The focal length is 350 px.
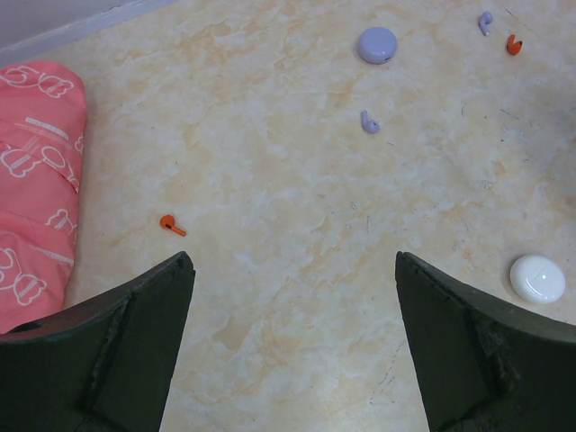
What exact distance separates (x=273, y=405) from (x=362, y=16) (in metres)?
0.493

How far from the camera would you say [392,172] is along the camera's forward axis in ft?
1.333

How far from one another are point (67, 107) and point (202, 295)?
0.263m

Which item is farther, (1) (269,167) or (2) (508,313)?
(1) (269,167)

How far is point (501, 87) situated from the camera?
43.6 cm

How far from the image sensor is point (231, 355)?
1.157ft

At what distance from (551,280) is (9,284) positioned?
0.523 meters

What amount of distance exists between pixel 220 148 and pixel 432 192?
0.253 meters

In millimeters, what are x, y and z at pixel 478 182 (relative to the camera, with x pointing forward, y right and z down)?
(398, 212, -39)

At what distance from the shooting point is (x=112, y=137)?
1.434 feet

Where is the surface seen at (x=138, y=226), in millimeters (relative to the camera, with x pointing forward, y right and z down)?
(399, -176, 11)

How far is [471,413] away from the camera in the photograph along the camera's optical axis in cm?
8.5

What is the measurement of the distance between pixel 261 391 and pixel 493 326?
0.312 metres

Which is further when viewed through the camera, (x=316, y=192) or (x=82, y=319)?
(x=316, y=192)

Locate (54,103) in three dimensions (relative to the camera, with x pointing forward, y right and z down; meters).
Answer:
(0.384, -0.263, -0.125)

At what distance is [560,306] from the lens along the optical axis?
353 mm

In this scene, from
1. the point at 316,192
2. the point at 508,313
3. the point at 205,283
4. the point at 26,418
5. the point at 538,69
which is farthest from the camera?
the point at 538,69

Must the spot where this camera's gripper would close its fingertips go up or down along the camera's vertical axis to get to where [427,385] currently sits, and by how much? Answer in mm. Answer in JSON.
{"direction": "down", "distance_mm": 35}

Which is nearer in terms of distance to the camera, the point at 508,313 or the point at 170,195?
the point at 508,313

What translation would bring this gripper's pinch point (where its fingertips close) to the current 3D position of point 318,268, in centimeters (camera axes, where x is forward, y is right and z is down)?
(22.6, 2.6, 3.6)

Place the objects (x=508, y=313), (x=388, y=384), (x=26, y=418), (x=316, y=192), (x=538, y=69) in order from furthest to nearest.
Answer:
(x=538, y=69), (x=316, y=192), (x=388, y=384), (x=508, y=313), (x=26, y=418)

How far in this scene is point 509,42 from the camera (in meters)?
0.450

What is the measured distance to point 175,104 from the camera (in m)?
0.448

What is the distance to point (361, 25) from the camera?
476 mm

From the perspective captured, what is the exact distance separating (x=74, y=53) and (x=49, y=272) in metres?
0.319

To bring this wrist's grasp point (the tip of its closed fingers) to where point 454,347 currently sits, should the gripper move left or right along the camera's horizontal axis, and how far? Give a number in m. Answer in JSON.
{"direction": "right", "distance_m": 0.042}

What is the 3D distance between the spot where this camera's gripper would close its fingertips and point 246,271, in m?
0.238
